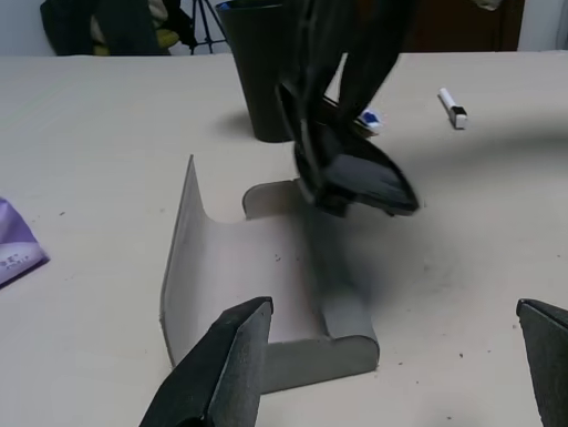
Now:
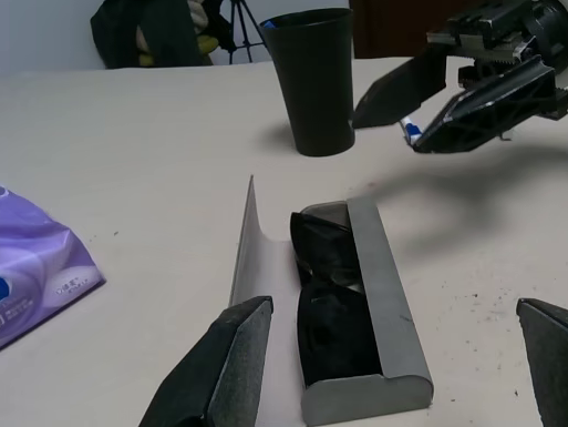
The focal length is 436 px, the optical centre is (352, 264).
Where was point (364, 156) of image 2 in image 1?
hidden
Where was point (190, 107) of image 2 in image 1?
[146, 94]
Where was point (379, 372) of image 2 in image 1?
[324, 332]
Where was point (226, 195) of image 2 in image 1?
[180, 178]
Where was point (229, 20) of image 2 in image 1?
[190, 15]
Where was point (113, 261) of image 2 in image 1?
[57, 240]
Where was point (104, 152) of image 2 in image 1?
[52, 136]
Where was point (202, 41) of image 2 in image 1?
[161, 35]
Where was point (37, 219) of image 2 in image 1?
out of view
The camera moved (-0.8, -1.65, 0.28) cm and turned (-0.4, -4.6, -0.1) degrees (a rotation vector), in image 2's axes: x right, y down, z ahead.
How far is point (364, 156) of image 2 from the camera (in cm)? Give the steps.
In image 1: hidden, so can't triangulate
Estimated depth ≈ 39.6 cm
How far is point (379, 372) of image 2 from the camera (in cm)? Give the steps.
In image 1: (324, 332)
Lens distortion: small
Without the rotation = (324, 332) rotated by (0.4, 4.6, 0.1) degrees = (359, 329)
Disparity in y = 329 - 372 = -43 px
Pixels from centre = 329 - 264 = 65 px
Depth = (focal length · move down - pixels from centre · move ahead) / disparity = (436 · (-1.65) - 65 · 0.28) / (-43) = (-719.4 - 18.2) / (-43) = -737.6 / (-43) = 17.2 cm
